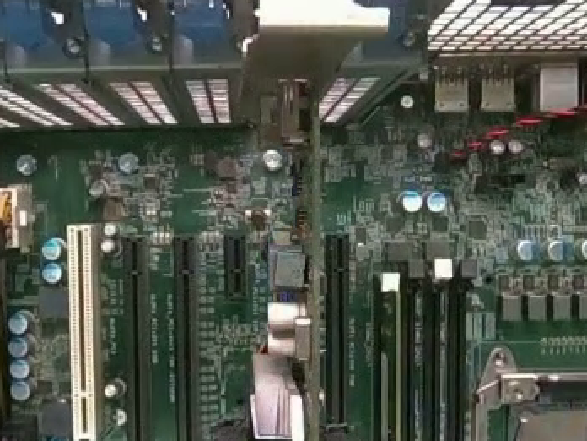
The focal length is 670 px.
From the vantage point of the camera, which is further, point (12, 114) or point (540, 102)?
point (540, 102)

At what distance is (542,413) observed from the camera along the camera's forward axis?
27.9 cm

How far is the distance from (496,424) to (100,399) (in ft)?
0.534

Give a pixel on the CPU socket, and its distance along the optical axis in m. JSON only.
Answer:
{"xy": [565, 438], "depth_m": 0.279}

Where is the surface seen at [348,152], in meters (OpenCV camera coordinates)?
(0.022, -0.027, 0.275)

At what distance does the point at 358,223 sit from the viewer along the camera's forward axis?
0.901ft

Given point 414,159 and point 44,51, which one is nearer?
point 44,51

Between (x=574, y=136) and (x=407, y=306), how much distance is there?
0.098 metres

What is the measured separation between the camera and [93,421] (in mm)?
251

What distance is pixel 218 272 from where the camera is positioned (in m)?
0.270

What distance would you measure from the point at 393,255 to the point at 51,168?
0.143 m

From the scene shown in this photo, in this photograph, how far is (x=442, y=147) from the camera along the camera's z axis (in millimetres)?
277

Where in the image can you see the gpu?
[277, 414]

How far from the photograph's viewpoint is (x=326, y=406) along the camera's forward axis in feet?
0.894

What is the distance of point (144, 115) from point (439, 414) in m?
0.168

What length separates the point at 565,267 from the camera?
28.1cm

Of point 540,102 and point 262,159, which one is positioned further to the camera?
point 262,159

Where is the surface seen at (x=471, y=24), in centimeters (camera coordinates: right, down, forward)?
(5.3, -5.9, 20.7)

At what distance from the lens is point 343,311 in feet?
0.881
